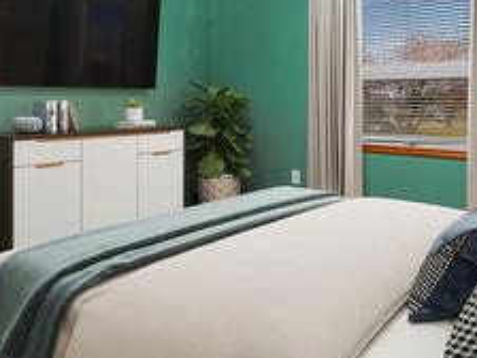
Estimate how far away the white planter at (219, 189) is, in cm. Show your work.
Edge pixels: (198, 192), (241, 183)
Physical span ≈ 38.9 cm
Span in the image = √((241 - 198)² + (192 - 183)²) = 44 px
Focal length ≈ 510 px
Depth = focal length × physical span / span in the image = 510 × 38.9 / 44 = 450.9 cm
